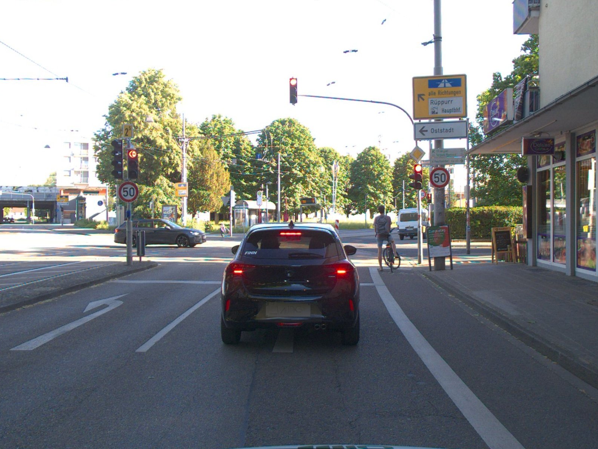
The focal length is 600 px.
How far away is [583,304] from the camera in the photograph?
30.2ft

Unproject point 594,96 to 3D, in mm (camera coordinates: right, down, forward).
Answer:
(4826, -1990, 9740)

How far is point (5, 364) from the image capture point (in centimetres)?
627

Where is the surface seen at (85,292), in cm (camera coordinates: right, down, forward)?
(-426, 130, 1216)

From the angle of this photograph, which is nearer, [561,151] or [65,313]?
[65,313]

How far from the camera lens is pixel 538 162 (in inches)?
651

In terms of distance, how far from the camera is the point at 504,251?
746 inches

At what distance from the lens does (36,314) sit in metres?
9.46

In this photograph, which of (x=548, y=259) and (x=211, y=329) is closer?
(x=211, y=329)

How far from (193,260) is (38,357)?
15003mm

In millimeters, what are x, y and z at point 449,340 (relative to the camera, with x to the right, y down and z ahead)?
(1921, 1406, 7646)

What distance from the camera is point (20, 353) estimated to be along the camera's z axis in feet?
22.3

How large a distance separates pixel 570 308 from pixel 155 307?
6.72m

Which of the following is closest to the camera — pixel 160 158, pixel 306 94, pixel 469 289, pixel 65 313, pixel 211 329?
pixel 211 329

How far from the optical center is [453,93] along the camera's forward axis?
17.3 meters

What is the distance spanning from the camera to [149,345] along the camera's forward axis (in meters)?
7.26

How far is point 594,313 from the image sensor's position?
8.43m

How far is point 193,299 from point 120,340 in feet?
12.2

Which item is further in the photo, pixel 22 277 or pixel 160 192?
pixel 160 192

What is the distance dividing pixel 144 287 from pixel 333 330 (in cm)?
697

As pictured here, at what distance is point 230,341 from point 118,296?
5158 millimetres

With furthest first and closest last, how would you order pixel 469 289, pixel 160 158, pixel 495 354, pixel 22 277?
pixel 160 158 > pixel 22 277 > pixel 469 289 > pixel 495 354

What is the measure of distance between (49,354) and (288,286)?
9.01 feet
